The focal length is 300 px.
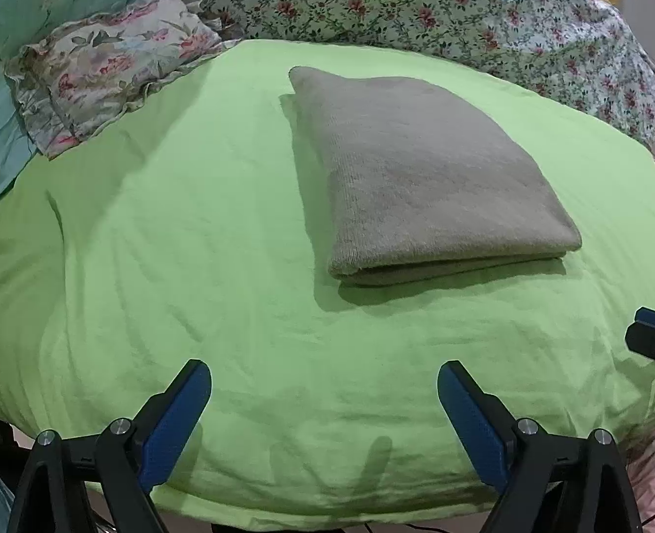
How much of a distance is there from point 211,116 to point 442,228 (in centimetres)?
31.6

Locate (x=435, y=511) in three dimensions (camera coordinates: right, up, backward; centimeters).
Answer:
(6.5, -14.5, -13.0)

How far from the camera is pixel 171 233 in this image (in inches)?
8.41

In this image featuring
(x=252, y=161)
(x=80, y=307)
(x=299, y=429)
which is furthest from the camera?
(x=252, y=161)

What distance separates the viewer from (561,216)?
221 mm

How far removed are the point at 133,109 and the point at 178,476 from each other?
48.0 centimetres

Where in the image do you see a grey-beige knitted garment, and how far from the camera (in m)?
[418, 175], 0.194 m

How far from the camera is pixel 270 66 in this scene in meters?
0.418

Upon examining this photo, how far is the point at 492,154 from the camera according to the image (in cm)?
23.0

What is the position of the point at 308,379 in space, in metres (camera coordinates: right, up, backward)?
(-0.010, -0.061, -0.158)

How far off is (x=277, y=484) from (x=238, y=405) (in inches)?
1.89

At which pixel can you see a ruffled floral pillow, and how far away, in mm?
(105, 67), 295 mm

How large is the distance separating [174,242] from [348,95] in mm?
190

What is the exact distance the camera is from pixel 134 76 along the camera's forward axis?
340mm

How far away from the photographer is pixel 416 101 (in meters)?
0.272

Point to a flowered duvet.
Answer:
(428, 3)

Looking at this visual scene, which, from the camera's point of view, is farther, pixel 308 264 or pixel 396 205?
pixel 308 264

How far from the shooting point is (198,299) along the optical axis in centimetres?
18.2

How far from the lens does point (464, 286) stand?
7.84 inches

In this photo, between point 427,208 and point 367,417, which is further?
point 427,208

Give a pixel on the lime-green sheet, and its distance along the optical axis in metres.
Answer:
(183, 253), 0.203 metres
